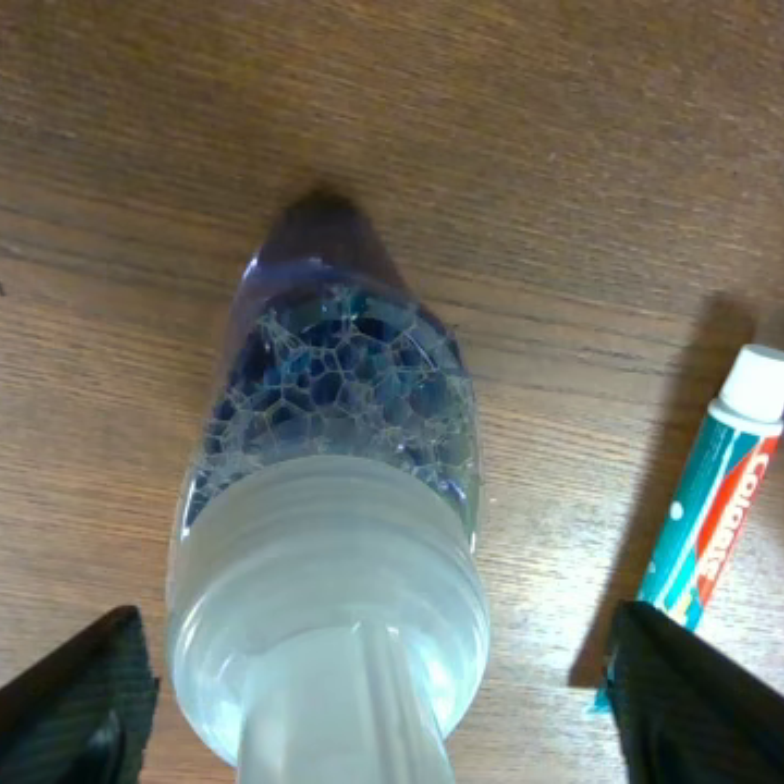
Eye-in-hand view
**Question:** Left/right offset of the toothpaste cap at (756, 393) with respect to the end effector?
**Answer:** 11.0cm to the right or so.

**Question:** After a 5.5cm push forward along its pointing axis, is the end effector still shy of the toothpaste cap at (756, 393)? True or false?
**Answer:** true

